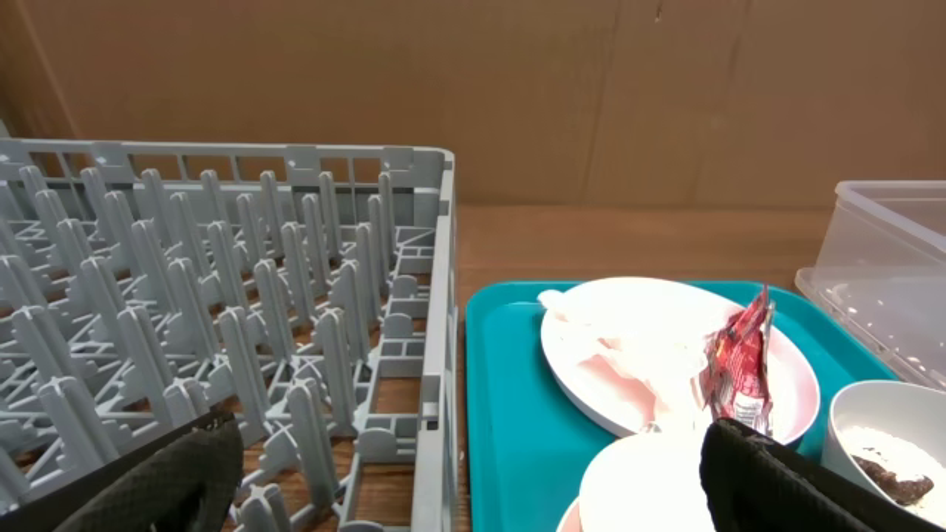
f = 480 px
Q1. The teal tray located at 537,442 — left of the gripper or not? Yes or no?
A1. no

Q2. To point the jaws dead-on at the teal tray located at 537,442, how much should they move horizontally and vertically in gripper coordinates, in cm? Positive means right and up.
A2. (3.8, -15.4)

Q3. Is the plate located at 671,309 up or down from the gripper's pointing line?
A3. down

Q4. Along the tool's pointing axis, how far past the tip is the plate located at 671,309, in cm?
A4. 27.9

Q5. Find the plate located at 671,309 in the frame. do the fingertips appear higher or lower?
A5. lower

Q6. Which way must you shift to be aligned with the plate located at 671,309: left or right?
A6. right

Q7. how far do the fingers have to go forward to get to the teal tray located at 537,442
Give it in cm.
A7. 14.7

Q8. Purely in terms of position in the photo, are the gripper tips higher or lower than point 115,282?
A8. lower

